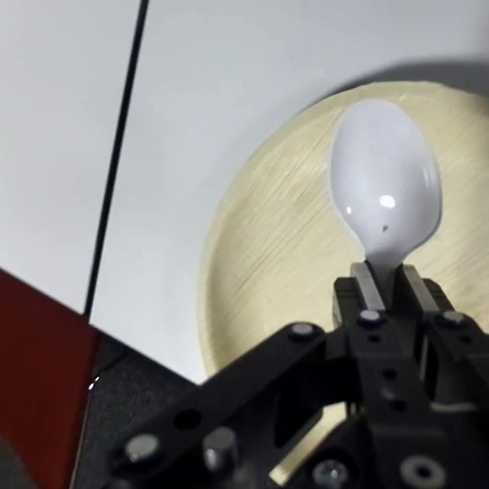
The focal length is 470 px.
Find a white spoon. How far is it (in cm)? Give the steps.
Location: (385, 184)
Edges: (343, 219), (438, 169)
Size in the image = sqrt((438 - 343)**2 + (219 - 169)**2) = 107 px
Actual size ~ 3.7 cm
Distance = focal length * actual size / size in the image = 470 * 3.7 / 107 = 16.3 cm
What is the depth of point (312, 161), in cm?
28.8
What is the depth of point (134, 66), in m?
0.338
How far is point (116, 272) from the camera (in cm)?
36.8
